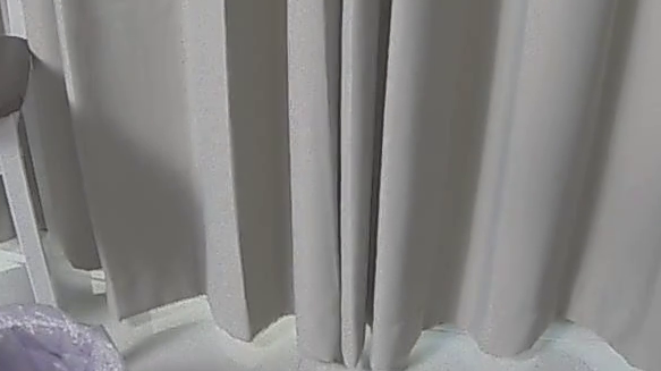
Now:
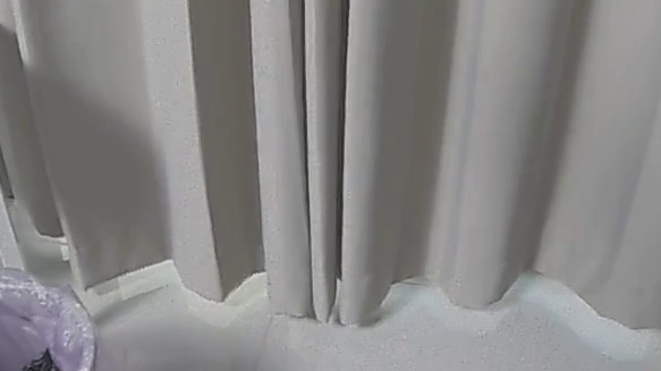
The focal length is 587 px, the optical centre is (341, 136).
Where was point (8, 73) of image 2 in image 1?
[49, 111]
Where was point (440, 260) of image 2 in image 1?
[472, 307]
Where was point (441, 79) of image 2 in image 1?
[476, 127]
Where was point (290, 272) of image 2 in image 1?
[320, 316]
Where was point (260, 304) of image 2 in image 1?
[288, 347]
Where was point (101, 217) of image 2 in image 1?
[138, 253]
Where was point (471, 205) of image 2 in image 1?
[503, 253]
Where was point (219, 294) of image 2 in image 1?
[249, 334]
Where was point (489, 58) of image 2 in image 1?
[524, 107]
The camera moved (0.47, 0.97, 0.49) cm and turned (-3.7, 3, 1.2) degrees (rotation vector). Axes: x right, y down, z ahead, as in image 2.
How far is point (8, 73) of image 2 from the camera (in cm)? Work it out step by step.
In image 1: (49, 111)
Lens distortion: too large to triangulate
Depth by eye ~ 78.1 cm
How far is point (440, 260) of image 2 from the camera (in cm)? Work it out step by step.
In image 1: (472, 307)
Lens distortion: small
With the camera's turn undone = (472, 307) rotated by (3.7, -3, -1.2) degrees = (441, 263)
Shift in y = 263 - 260 = 3 px, too small to triangulate
Depth by eye ~ 84.1 cm
